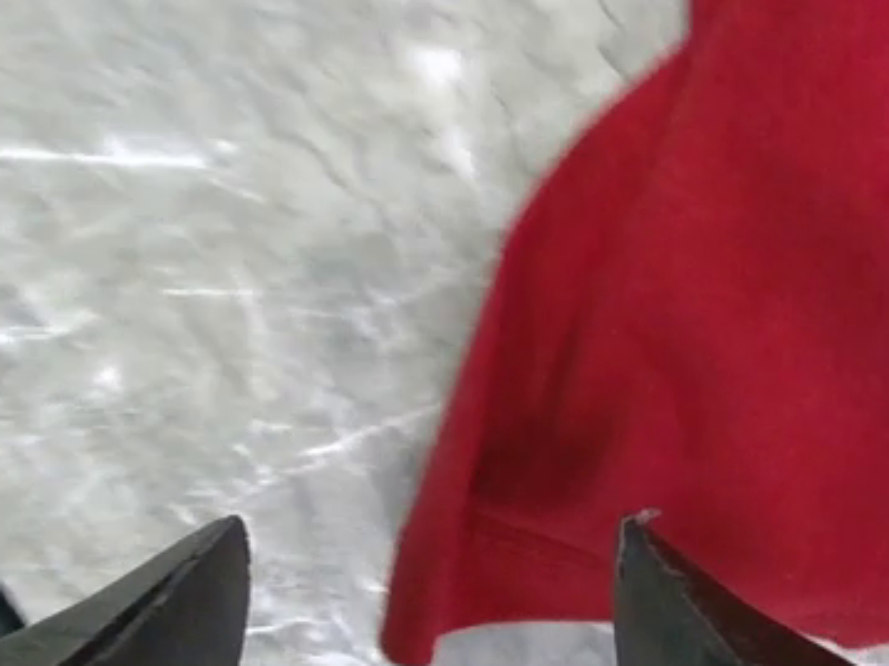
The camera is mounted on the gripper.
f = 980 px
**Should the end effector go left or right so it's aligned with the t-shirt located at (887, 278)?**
Right

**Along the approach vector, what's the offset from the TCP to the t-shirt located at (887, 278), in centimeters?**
4.4 cm

